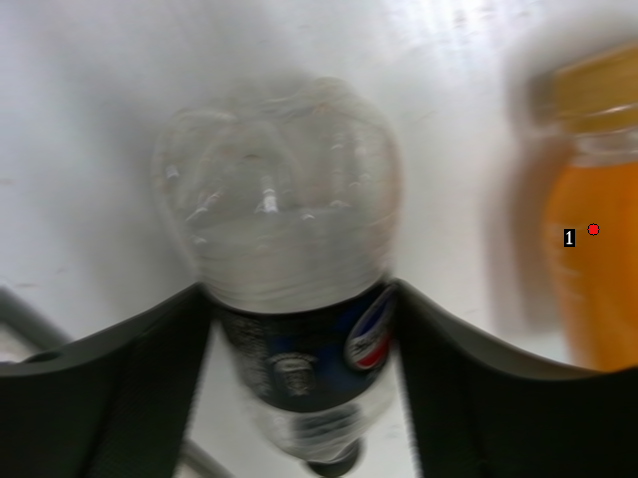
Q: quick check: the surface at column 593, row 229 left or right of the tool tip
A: right
